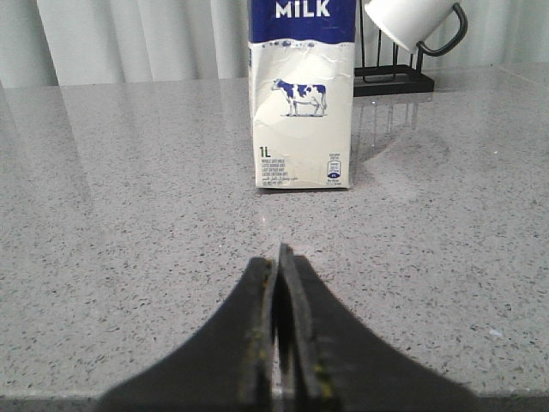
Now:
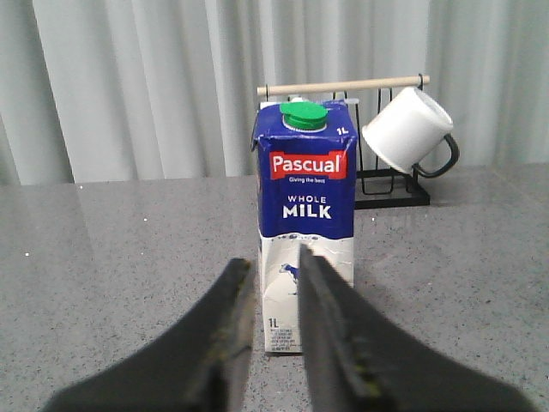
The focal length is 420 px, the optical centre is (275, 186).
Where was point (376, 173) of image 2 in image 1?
[377, 69]
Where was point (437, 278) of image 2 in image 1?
[440, 139]
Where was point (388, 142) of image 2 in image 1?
[391, 13]
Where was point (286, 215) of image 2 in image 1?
[278, 15]
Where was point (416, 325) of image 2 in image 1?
[418, 170]
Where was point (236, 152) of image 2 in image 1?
[229, 51]
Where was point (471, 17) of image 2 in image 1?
out of view
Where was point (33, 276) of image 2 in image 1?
[11, 148]
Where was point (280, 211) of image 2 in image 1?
[273, 9]
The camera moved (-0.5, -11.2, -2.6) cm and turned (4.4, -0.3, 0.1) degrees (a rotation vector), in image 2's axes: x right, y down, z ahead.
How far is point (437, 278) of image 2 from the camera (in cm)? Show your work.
In image 1: (440, 139)
Lens distortion: small
Without the rotation = (440, 139) rotated by (-4.4, 0.3, -0.1) degrees = (442, 171)
Disparity in y = 171 - 278 = -107 px
Pixels from centre = 171 - 186 = -15 px
Depth = (focal length × move down - pixels from centre × move ahead) / disparity = (420 × (-11.2) - (-15) × (-2.6)) / (-107) = (-4704 - 39) / (-107) = -4743 / (-107) = 44.3 cm
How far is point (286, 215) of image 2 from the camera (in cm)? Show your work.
In image 1: (278, 15)
Lens distortion: small
Without the rotation = (278, 15) rotated by (-4.4, 0.3, -0.1) degrees = (280, 52)
Disparity in y = 52 - 215 = -163 px
Pixels from centre = 52 - 186 = -134 px
Depth = (focal length × move down - pixels from centre × move ahead) / disparity = (420 × (-11.2) - (-134) × (-2.6)) / (-163) = (-4704 - 348.4) / (-163) = -5052.4 / (-163) = 31.0 cm
